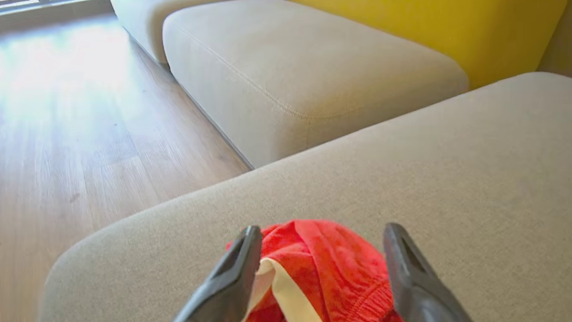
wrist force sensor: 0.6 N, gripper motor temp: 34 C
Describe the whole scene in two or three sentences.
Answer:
Two dark gripper fingers reach in from the bottom of the frame around a crumpled red fabric item with a cream strip, on a beige upholstered seat. More beige seating with a yellow back is behind it. A wood-look floor runs along the left, with bright light reflecting off it.
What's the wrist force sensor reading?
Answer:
The wrist force sensor reads 0.6 N.
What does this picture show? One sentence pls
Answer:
A gripper is over a bright red piece of fabric with a cream strap or band, lying on a beige upholstered seat.
what is distance of the point at x=419, y=5 to the camera
(in centimeters) Just the number.
Answer:
79.4
how far apart point x=529, y=189 and point x=181, y=157
(in centimeters) Just the number.
Answer:
99.6
Which of the two, point x=560, y=193 or point x=526, y=257, is further from the camera?
Answer:
point x=560, y=193
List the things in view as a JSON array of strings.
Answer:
["gripper fingers", "red fabric item with cream strip", "beige upholstered seats", "yellow seat back", "wood-look floor"]
